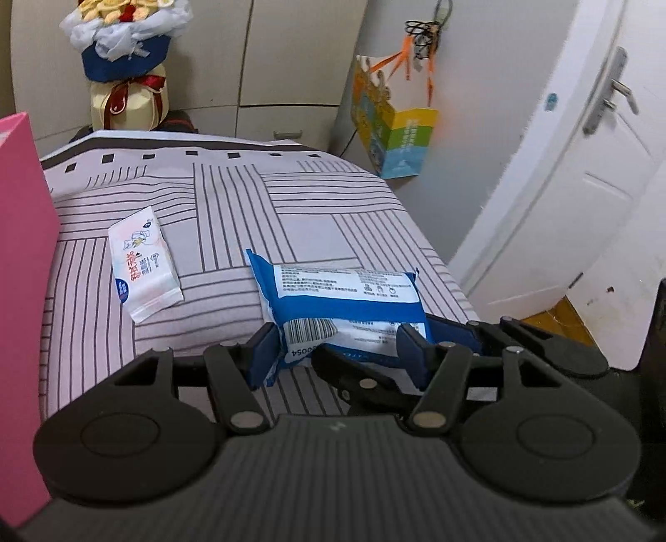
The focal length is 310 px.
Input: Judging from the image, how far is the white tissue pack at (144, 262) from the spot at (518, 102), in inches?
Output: 22.8 inches
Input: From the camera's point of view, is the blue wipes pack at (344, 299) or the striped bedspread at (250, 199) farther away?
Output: the striped bedspread
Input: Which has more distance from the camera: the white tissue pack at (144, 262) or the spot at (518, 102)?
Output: the spot at (518, 102)
